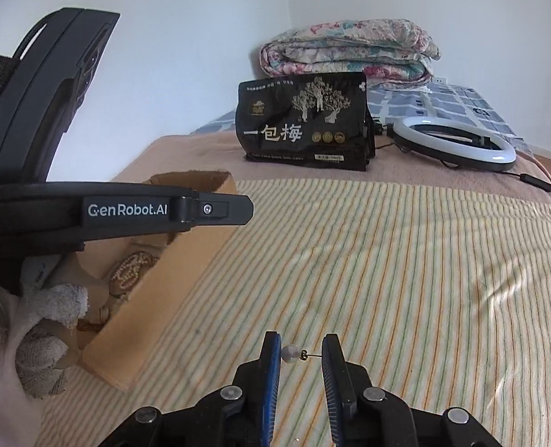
What's the distance from my viewpoint to the point at (387, 37)?
[A] 84.0 cm
[B] 143.4 cm
[C] 244.6 cm
=> [A] 84.0 cm
Is the camera closer to the point at (210, 241) than to the point at (397, 132)?
[A] No
[B] Yes
=> [B] Yes
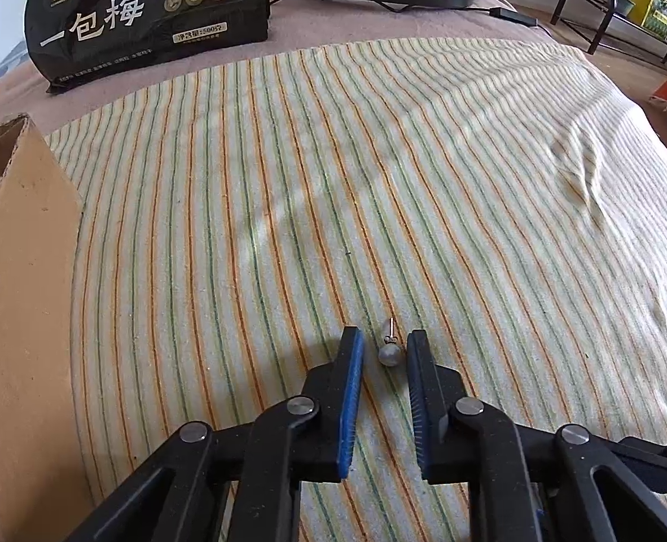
What's the distance from my viewpoint to the point at (219, 442)?
[A] 3.4 cm
[B] 6.6 cm
=> [B] 6.6 cm
Is the camera closer to the point at (281, 130) than to the point at (290, 211)?
[A] No
[B] Yes
=> [A] No
